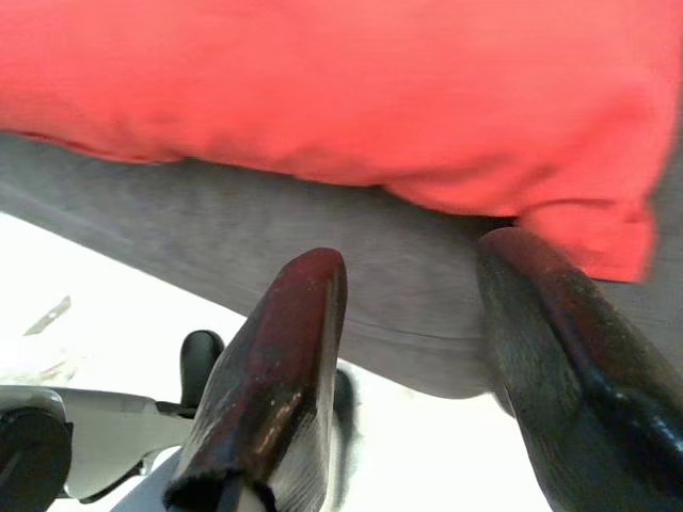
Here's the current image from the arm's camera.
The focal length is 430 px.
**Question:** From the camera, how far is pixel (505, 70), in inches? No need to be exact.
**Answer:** Roughly 5 in.

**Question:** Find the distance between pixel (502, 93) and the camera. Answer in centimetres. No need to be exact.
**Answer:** It's roughly 13 cm from the lens.

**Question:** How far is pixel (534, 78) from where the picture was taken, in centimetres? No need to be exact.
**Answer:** 13 cm or so.

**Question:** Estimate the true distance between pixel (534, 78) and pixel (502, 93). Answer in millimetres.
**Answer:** approx 10 mm

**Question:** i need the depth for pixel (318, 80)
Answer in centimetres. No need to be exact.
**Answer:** Roughly 14 cm from the viewpoint.

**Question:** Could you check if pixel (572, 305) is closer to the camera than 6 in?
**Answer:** yes

